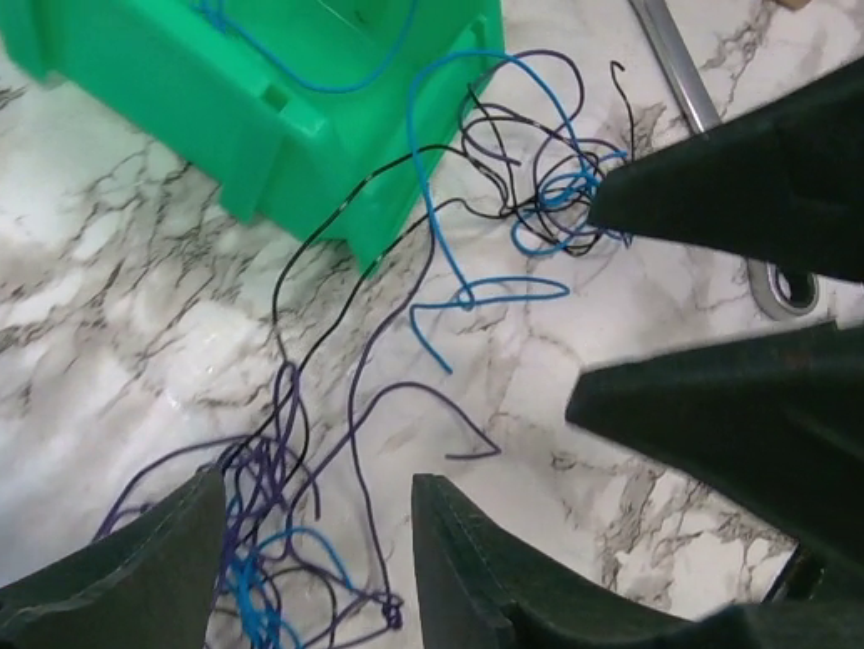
Question: Going by the picture, should the small green plastic bin at <284, 146> be shifted right or left to make it less off-centre?
Answer: Right.

Question: Are both of these false from the camera's view: 'the silver wrench at <786, 296> is right of the gripper' and 'the gripper is left of the silver wrench at <786, 296>'?
Answer: No.

Question: Relative to the silver wrench at <786, 296>, does the gripper go away from or toward it when sliding slightly left in the camera's view?
Answer: Away from.

